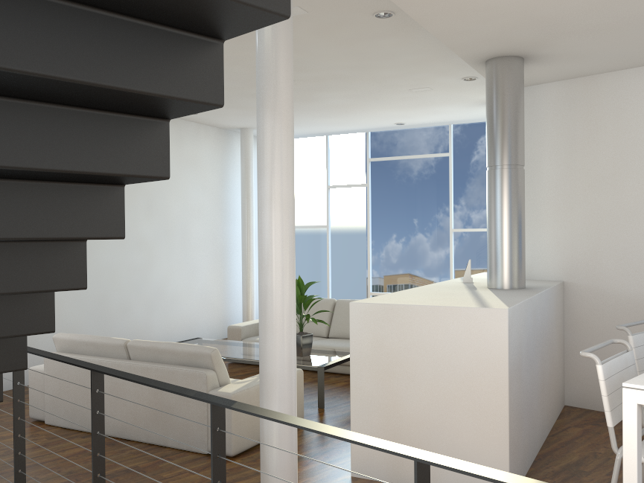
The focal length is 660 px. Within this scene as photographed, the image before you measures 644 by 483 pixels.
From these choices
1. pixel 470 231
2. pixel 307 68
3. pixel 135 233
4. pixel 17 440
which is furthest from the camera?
pixel 470 231

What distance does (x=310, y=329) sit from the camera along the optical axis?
621 centimetres

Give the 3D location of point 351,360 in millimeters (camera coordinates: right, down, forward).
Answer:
(140, 575, 3188)

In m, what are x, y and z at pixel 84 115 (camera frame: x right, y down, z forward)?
(-0.60, -0.32, 1.65)

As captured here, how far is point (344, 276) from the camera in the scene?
26.6 feet

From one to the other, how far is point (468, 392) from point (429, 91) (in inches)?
135

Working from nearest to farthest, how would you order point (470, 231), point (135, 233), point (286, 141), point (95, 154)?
1. point (95, 154)
2. point (286, 141)
3. point (135, 233)
4. point (470, 231)

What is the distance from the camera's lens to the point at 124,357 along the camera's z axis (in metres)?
3.90

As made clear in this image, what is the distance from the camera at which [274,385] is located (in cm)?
256

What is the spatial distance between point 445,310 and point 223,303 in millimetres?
4891

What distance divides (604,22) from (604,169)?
4.19 feet

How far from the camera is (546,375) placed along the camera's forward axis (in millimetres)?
3780

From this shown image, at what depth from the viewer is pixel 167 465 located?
3.36 m

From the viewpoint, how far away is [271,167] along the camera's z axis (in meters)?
2.55

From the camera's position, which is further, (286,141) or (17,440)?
(17,440)

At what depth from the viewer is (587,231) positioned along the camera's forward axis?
4.38 m

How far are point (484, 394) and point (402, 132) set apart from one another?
524 cm

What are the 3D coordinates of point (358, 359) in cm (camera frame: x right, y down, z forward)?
(17, 57, 317)

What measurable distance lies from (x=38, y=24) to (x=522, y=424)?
106 inches

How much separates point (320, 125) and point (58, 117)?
19.4 feet

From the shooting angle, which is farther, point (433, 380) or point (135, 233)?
point (135, 233)

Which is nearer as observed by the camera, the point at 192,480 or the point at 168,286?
the point at 192,480

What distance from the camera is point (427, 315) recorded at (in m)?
3.01
